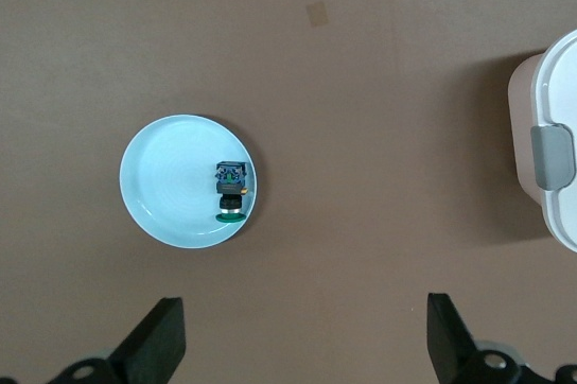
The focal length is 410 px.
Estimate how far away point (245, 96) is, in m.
0.545
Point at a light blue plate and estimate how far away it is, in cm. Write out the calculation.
Location: (167, 176)
Edge pixels: (120, 181), (256, 181)
Size in pixels = 256 - 120 = 136 px
True size: about 18.4 cm
Distance from the camera = focal length * true size / size in pixels = 410 * 18.4 / 136 = 55.5 cm
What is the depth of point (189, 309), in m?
0.596
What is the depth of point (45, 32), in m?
0.535
